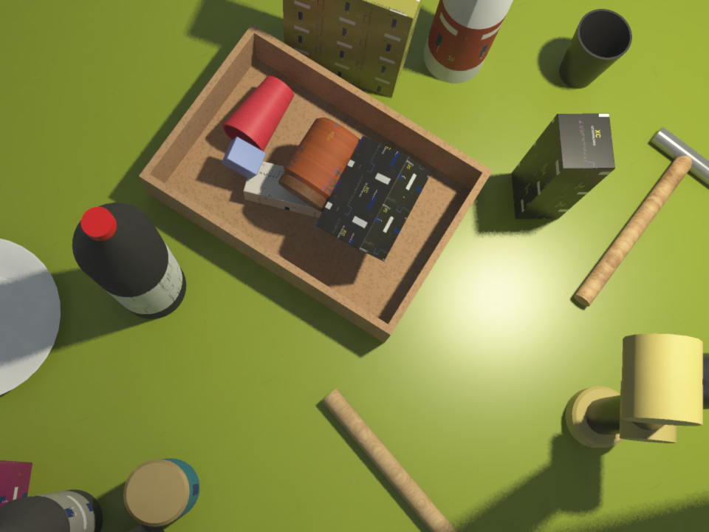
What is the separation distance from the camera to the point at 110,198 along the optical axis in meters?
1.095

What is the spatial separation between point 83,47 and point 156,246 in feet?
1.472

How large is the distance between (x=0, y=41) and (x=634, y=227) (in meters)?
0.926

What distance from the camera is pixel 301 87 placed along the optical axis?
1.148 meters

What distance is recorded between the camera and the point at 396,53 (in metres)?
1.034

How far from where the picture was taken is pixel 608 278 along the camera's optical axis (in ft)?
3.608

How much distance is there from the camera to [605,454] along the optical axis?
1.064 meters

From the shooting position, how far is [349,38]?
1.038 meters

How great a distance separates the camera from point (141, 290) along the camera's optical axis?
89.3 centimetres

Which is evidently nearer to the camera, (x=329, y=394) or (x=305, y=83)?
(x=329, y=394)

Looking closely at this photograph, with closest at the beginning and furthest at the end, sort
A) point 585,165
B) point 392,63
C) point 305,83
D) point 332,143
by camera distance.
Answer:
point 585,165
point 332,143
point 392,63
point 305,83

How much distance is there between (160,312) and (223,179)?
0.207 m

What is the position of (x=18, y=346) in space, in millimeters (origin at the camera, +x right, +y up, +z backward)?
(-434, -104, -1037)

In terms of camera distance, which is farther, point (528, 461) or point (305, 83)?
point (305, 83)

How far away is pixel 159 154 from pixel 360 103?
0.905 feet

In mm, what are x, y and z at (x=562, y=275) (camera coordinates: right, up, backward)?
(289, -13, -1116)

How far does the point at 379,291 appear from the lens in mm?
1089
